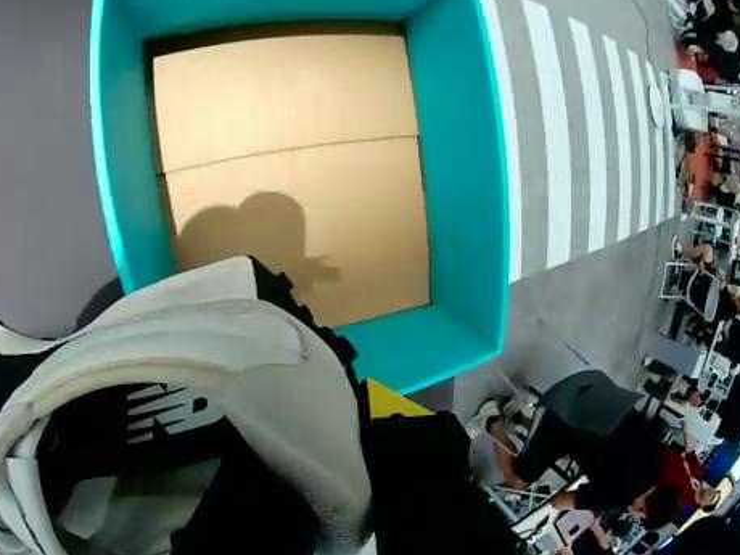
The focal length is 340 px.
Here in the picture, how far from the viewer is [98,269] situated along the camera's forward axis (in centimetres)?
27.7

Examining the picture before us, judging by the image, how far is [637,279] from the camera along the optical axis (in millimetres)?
2245

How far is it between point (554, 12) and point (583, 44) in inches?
11.63

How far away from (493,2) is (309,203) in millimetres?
1555

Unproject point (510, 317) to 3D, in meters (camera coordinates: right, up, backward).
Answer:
(0.733, -0.214, -1.651)

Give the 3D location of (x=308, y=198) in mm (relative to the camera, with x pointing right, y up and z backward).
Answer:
(-63, 81, -339)

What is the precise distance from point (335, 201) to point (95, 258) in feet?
0.89

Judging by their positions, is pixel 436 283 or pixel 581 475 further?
pixel 581 475

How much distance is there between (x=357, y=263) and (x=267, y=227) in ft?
0.35

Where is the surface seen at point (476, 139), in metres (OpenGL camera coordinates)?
(0.096, 0.120, -0.271)

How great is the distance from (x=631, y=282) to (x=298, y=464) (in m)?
3.05

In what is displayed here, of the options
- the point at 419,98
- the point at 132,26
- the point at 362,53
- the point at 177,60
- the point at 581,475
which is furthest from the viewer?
the point at 581,475

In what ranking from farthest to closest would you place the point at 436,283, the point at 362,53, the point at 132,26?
1. the point at 436,283
2. the point at 362,53
3. the point at 132,26

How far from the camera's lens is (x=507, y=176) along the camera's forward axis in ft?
0.85

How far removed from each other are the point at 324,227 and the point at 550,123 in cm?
160.1

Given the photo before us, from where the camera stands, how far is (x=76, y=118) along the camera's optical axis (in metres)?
0.22

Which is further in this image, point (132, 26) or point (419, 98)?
point (419, 98)

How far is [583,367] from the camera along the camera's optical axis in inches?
86.19

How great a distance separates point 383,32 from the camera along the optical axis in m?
0.31

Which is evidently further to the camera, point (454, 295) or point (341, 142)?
point (454, 295)

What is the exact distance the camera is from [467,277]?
0.34 m

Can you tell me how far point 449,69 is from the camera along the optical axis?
270 millimetres

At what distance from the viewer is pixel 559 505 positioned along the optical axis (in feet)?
3.55
